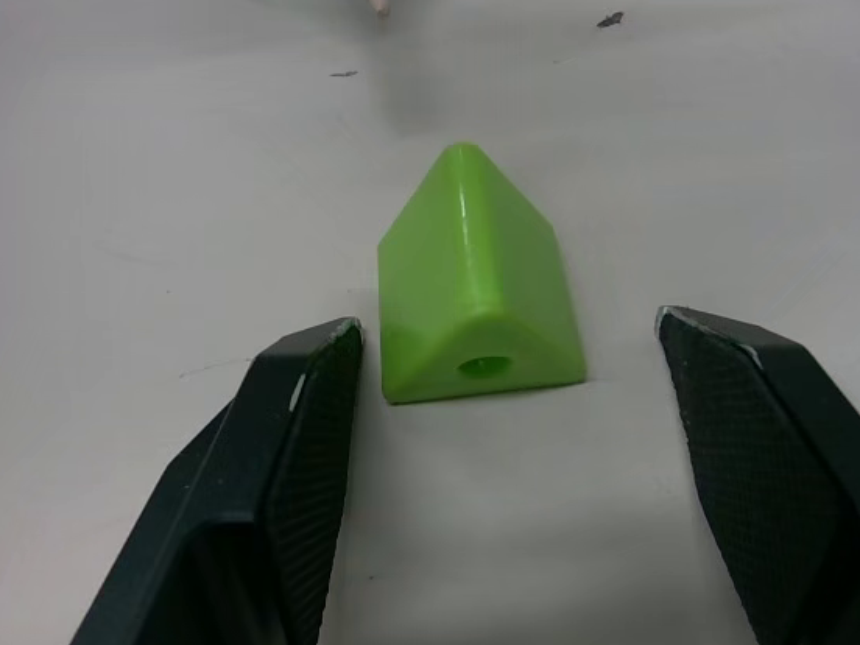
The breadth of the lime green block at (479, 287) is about 3.2 centimetres.
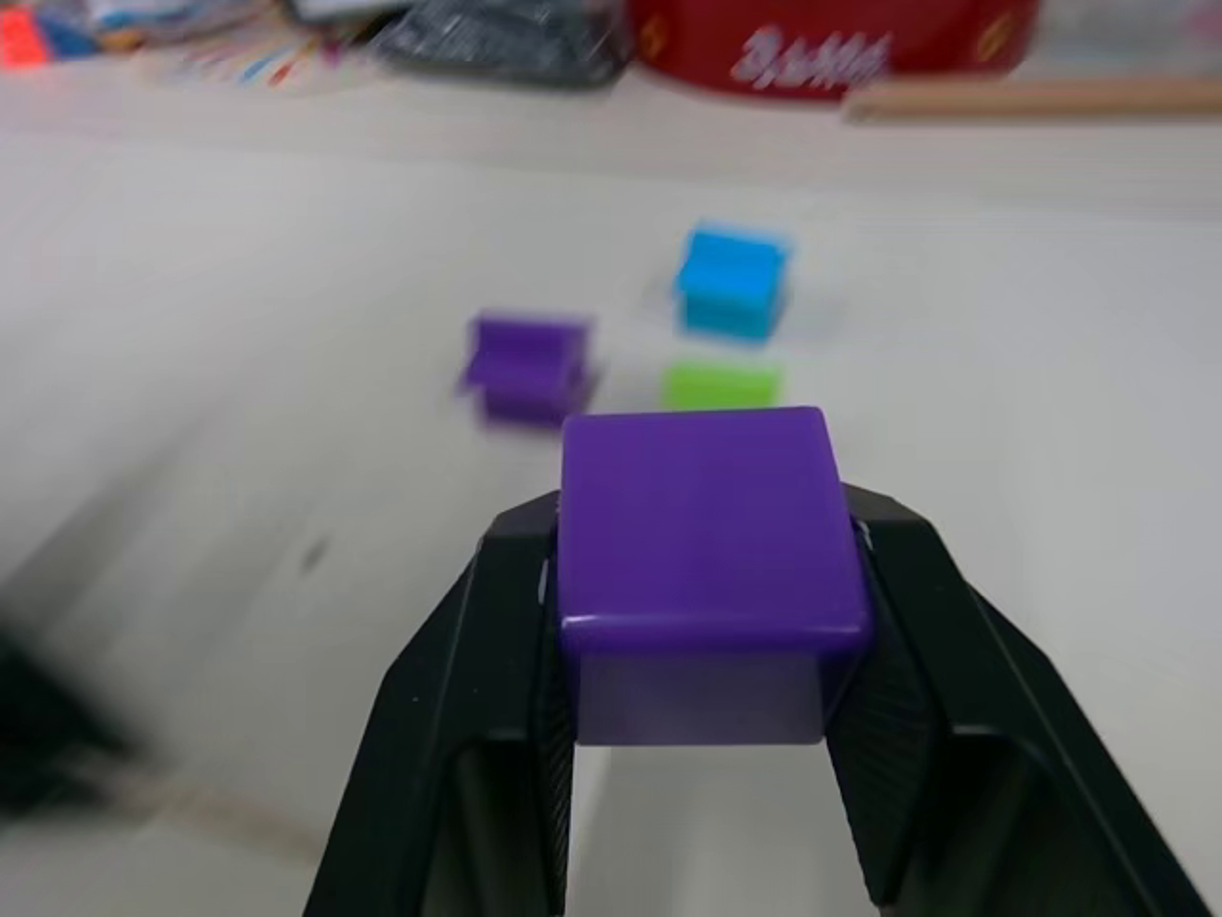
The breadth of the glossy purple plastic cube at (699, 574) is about 2.9 centimetres.
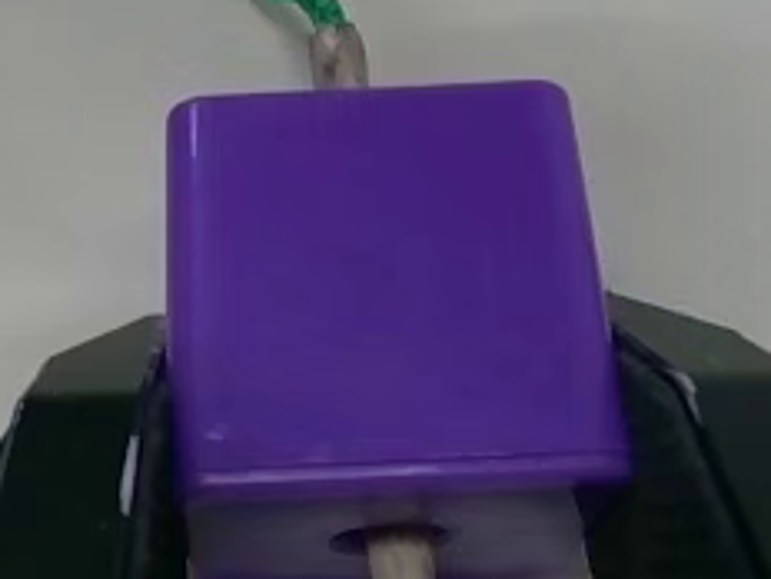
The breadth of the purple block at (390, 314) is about 2.9 centimetres.
